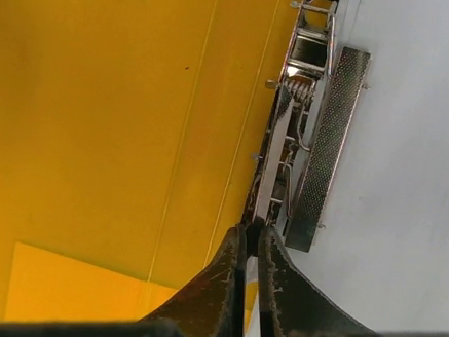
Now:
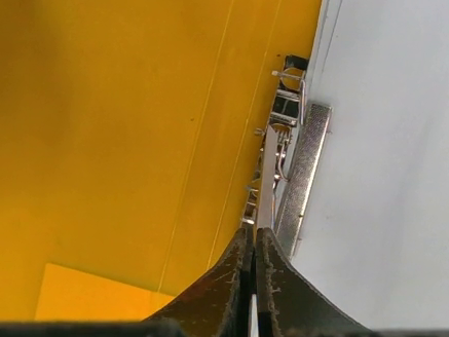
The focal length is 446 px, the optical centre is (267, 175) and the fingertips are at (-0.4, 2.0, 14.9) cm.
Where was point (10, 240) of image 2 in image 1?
out of view
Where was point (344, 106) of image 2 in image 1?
[387, 52]
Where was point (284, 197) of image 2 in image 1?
[304, 171]
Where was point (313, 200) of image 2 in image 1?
[342, 178]
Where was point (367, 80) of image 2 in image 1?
[421, 16]
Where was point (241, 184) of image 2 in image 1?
[249, 154]
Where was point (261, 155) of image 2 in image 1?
[273, 115]
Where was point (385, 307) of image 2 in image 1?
[428, 312]
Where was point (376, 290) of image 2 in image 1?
[418, 291]
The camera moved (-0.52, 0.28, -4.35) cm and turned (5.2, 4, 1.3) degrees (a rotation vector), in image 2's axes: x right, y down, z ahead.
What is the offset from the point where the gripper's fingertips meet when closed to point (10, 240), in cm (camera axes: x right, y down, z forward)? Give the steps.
In image 1: out of view, so can't triangulate
Depth ≈ 19.8 cm
Right of the camera = (x − centre x) × depth ÷ focal length = (10 − 267) × 19.8 ÷ 446 = -11.4 cm
Down from the camera = (y − centre y) × depth ÷ focal length = (240 − 175) × 19.8 ÷ 446 = 2.9 cm
From the fingertips = (right, down, depth) − fingertips = (-11.4, 2.9, 19.8) − (-0.4, 2.0, 14.9) = (-11.0, 0.9, 4.9) cm
Between the fingers? no
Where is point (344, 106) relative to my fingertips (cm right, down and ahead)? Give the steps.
In image 1: (387, 52)
Lens distortion: small
Without the rotation = (387, 52) rotated by (-5.2, -4, -1.3) degrees = (350, 94)
Disparity in y = 94 − 106 = -12 px
Pixels from centre = 94 − 175 = -81 px
Depth = (focal length × move down − pixels from centre × move ahead) ÷ disparity = (446 × 0.28 − (-81) × (-4.35)) ÷ (-12) = (124.88 − 352.35) ÷ (-12) = -227.47 ÷ (-12) = 19.0 cm
Right of the camera = (x − centre x) × depth ÷ focal length = (344 − 267) × 19.0 ÷ 446 = 3.3 cm
Down from the camera = (y − centre y) × depth ÷ focal length = (106 − 175) × 19.0 ÷ 446 = -2.9 cm
From the fingertips = (right, down, depth) − fingertips = (3.3, -2.9, 19.0) − (-0.4, 2.0, 14.9) = (3.7, -4.9, 4.1) cm
Between the fingers? no
